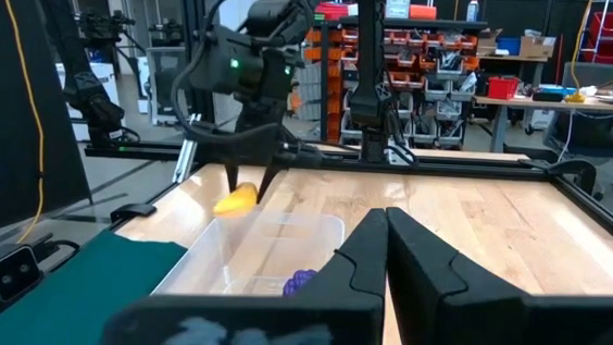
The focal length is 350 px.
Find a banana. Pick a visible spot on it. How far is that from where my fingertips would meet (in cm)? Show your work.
Where the fingertips would meet: at (384, 222), depth ≈ 10.9 cm
Banana: at (237, 200), depth ≈ 47.7 cm
Forward = object depth − fingertip depth = 47.7 − 10.9 = 36.8 cm
Right of the fingertips ≈ -16.2 cm
Down from the fingertips ≈ 3.4 cm
Distance = √(forward² + right² + down²) = √(36.8² + (-16.2)² + 3.4²) = 40.4 cm
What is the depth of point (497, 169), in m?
0.731
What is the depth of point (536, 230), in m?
0.527
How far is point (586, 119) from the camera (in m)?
2.514
